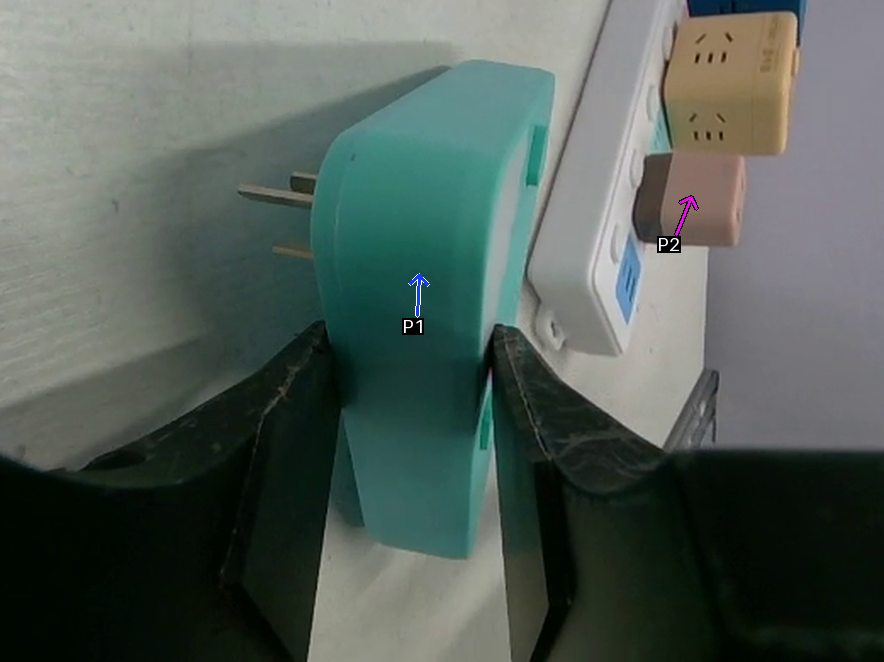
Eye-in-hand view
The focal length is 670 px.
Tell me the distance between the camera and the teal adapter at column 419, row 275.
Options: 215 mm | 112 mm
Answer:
112 mm
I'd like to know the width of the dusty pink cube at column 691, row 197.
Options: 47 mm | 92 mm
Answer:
47 mm
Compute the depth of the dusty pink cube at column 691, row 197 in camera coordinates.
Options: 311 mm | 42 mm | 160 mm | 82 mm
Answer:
311 mm
